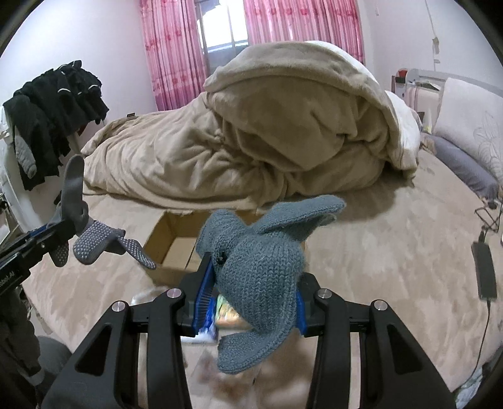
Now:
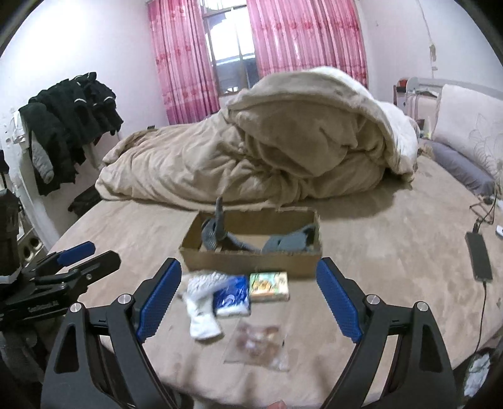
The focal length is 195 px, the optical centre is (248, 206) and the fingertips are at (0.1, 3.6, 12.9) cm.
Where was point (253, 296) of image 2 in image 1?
[220, 324]
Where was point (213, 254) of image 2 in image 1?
[177, 268]
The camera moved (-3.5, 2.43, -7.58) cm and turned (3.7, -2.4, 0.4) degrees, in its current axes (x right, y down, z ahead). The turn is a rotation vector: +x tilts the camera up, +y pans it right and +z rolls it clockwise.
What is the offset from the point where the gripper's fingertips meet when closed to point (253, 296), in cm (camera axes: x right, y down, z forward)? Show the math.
Same point in image 1: (220, 324)
Lens distortion: too large to triangulate
Estimated depth ≈ 28.7 cm
Right of the camera ≈ 0.8 cm
Down from the camera ≈ 14.4 cm
Offset = (right, down, depth) − fingertips = (0.8, 14.4, 28.7) − (0.1, 3.6, 12.9) = (0.7, 10.8, 15.8) cm
Between the fingers? no
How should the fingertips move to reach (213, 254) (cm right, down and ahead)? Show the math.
Same point in image 1: (177, 268)
Lens distortion: too large to triangulate
Estimated depth ≈ 31.7 cm
Right of the camera ≈ -5.8 cm
Down from the camera ≈ 8.1 cm
Offset = (right, down, depth) − fingertips = (-5.8, 8.1, 31.7) − (0.1, 3.6, 12.9) = (-5.9, 4.5, 18.8) cm
Between the fingers? no
